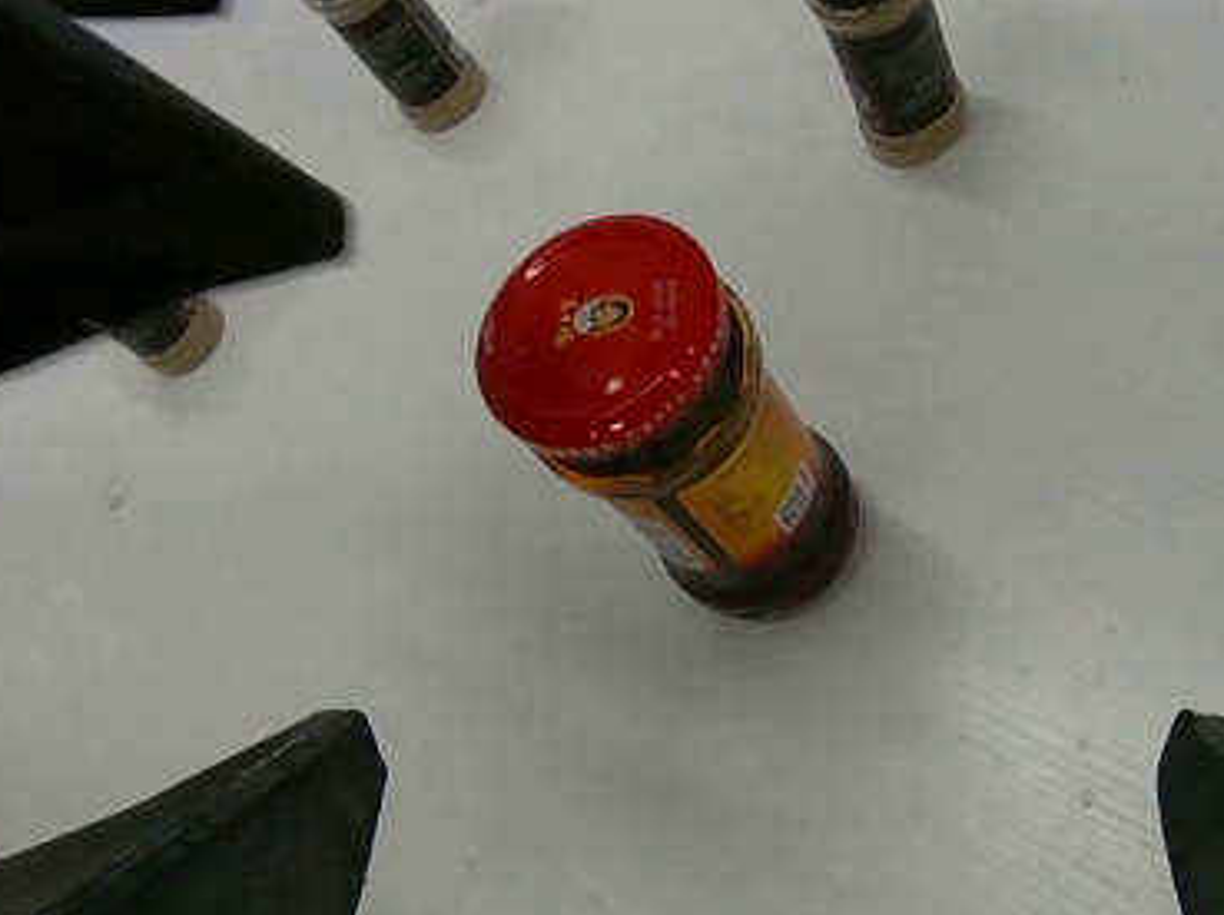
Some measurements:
Would a 0.04 m slot accommodate the jar widthwise? (yes/no)
Answer:
No
